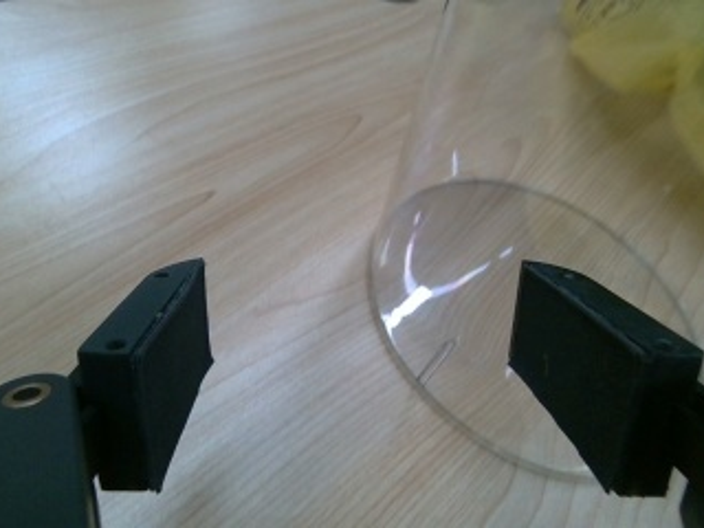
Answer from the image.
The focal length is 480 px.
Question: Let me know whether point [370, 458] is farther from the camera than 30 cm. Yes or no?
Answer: no

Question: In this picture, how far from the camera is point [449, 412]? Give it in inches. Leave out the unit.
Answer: 6

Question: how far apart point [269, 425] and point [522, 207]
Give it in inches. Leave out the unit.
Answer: 6

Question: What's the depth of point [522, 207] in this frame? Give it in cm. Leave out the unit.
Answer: 24

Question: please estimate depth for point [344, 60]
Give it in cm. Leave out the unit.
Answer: 29

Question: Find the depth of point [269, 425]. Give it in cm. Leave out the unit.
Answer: 15

